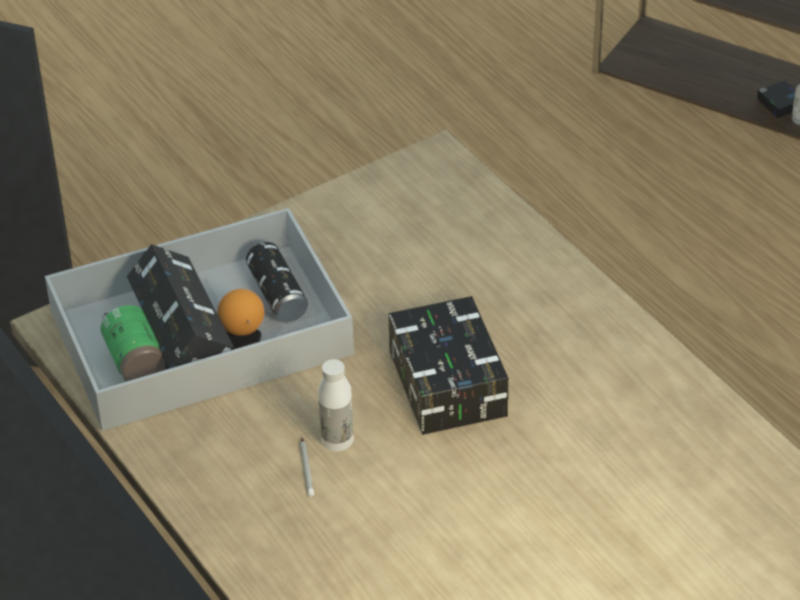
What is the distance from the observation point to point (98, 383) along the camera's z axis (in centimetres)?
310.9

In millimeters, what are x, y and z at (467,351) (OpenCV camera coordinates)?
(94, 72, 3036)

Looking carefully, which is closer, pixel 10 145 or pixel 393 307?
pixel 393 307

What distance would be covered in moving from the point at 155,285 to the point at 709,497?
0.846 meters

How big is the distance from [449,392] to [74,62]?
2352 mm

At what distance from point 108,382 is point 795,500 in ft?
3.218

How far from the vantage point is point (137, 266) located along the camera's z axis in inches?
124.92

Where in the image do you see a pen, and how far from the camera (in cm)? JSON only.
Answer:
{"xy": [306, 468], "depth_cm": 297.7}

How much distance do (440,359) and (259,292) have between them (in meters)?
0.356

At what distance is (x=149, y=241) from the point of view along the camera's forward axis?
461.4cm

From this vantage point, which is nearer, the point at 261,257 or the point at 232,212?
the point at 261,257

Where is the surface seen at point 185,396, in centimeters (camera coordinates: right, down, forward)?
(-30.3, 13.6, 306.6)

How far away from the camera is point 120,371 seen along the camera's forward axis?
10.135 ft

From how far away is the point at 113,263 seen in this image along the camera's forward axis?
319.9 cm

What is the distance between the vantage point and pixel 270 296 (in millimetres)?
3178

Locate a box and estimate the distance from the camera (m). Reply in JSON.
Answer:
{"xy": [448, 365], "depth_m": 3.016}

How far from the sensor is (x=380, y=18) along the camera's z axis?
518.3cm

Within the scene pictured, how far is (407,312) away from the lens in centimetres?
309.5

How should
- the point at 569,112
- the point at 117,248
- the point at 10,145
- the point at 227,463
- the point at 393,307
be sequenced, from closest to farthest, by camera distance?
1. the point at 227,463
2. the point at 393,307
3. the point at 10,145
4. the point at 117,248
5. the point at 569,112
